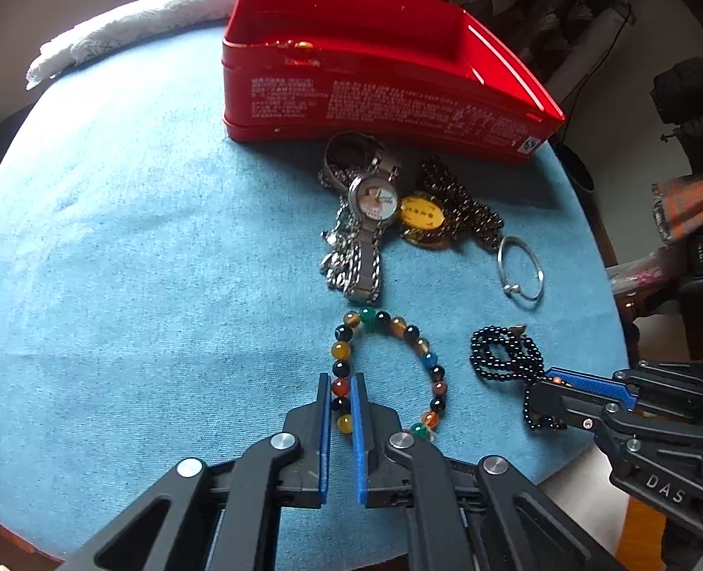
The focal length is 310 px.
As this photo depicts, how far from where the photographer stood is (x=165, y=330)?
119mm

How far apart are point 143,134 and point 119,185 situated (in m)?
0.046

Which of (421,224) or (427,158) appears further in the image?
(427,158)

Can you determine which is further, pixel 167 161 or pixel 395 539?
pixel 167 161

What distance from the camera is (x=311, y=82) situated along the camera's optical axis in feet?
0.439

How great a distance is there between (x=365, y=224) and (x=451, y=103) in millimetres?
100

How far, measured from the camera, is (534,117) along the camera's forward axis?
166mm

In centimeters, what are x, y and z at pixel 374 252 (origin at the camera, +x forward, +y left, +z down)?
(15.4, -1.2, -1.7)

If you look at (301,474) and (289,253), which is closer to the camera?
(301,474)

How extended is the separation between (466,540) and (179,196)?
18.5cm

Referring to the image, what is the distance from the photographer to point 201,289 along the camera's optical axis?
0.130 meters

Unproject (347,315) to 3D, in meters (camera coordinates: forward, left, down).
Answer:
(0.138, 0.002, 0.014)

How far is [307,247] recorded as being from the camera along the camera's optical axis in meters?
0.151

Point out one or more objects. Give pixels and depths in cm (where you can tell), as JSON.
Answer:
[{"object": "silver watch", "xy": [369, 214], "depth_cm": 15.4}, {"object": "open red tin", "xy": [365, 90], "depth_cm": 14.4}, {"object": "blue cloth", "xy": [142, 263], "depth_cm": 12.6}, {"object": "dark chain", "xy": [466, 206]}, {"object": "white lace cloth", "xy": [132, 26]}, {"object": "silver bangle", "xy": [521, 268]}]

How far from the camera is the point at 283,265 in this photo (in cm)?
14.4

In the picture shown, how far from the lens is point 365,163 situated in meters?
0.173

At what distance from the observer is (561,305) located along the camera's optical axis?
18.3 cm

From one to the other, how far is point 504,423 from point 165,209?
0.220 m
